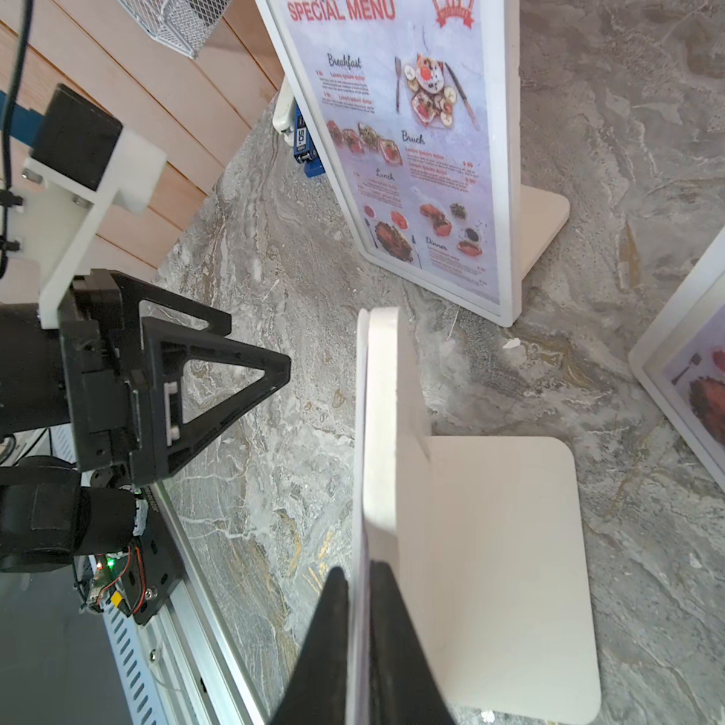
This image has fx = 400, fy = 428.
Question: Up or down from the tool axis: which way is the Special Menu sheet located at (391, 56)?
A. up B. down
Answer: A

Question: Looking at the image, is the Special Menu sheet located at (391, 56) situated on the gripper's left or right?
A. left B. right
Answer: B

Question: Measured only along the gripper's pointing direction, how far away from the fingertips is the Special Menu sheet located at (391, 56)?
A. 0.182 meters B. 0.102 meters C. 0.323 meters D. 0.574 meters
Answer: A

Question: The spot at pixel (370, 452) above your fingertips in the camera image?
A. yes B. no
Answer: A

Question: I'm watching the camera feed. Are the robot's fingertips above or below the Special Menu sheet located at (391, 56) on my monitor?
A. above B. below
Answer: B

